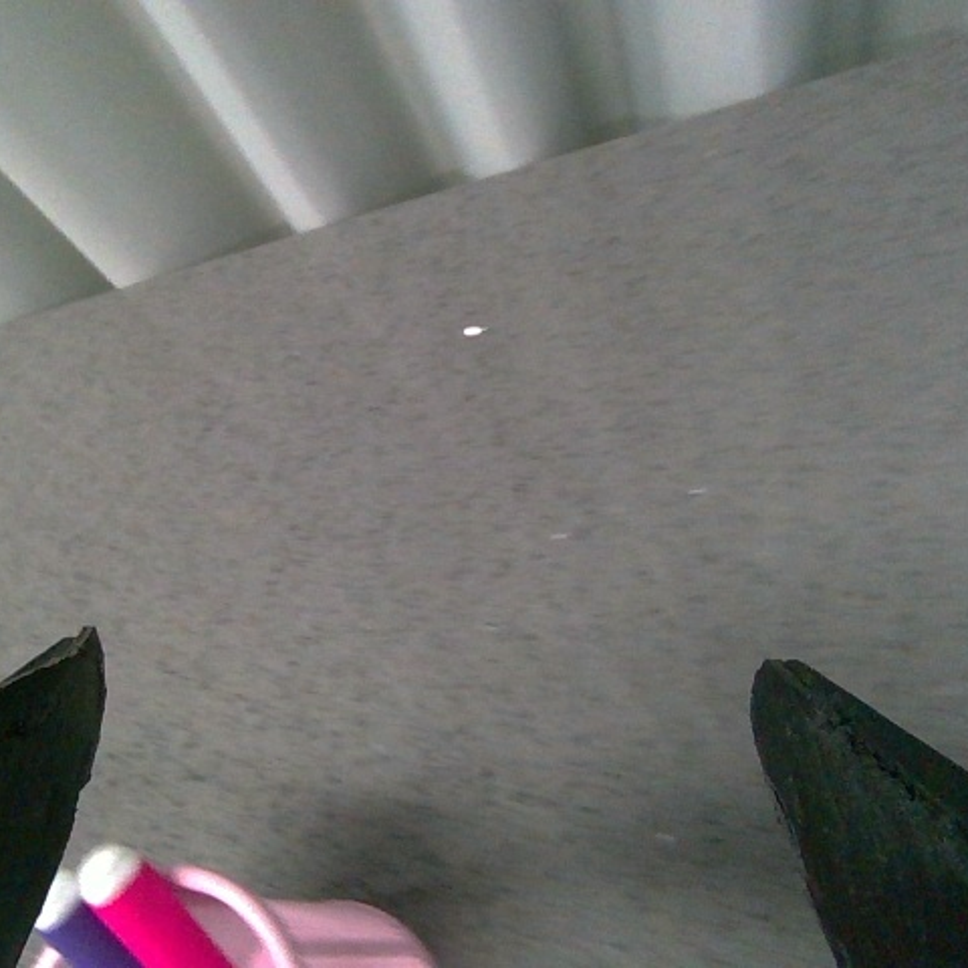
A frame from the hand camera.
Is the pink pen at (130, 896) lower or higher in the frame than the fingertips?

lower

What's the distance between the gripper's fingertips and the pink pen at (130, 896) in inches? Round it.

5 inches

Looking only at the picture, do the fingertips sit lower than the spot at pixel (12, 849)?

no

